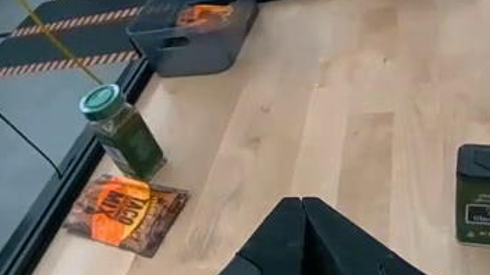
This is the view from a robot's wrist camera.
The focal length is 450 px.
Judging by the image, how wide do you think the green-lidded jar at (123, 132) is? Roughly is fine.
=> About 5 cm.
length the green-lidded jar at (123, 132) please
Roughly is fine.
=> About 11 cm.
